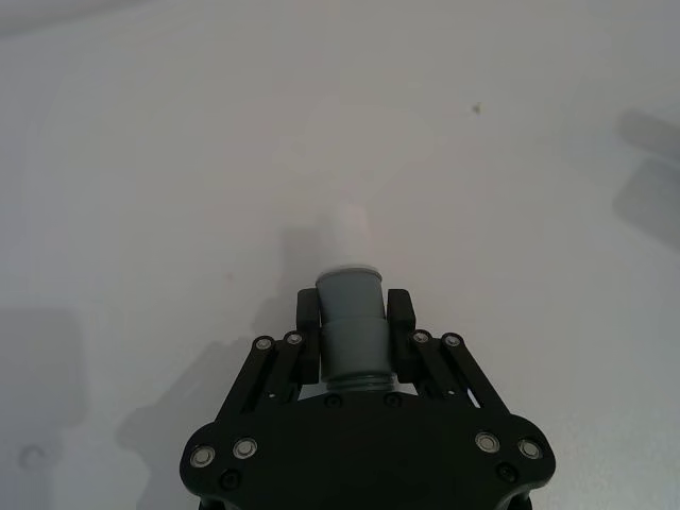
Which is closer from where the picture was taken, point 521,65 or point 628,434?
point 628,434

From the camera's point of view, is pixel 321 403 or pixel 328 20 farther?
pixel 328 20

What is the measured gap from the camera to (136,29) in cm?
21.1

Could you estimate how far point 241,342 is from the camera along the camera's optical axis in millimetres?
160

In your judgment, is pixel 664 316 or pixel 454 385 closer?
pixel 454 385

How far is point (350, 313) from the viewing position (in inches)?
5.99

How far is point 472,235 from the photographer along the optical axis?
19.3 centimetres

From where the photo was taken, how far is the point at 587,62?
271 millimetres

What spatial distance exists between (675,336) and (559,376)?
0.068 m

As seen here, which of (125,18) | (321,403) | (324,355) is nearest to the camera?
(321,403)

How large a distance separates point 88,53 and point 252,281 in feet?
0.462

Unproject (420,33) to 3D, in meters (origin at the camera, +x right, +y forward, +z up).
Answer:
(0.049, 0.252, 0.136)

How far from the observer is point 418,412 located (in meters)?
0.106

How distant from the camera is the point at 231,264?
16.8 cm

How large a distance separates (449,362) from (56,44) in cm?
22.7

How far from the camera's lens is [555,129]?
23.6cm

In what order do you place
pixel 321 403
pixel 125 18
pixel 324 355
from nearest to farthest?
pixel 321 403
pixel 324 355
pixel 125 18

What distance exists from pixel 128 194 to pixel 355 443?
0.447 ft

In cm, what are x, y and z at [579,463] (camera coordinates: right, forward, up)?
(9.2, 15.9, -7.9)

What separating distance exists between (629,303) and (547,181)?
7.1 centimetres

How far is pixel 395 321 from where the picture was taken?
15.0 cm

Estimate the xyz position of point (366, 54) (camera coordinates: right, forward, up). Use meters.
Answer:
(0.015, 0.235, 0.114)

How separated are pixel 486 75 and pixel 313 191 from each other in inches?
5.42
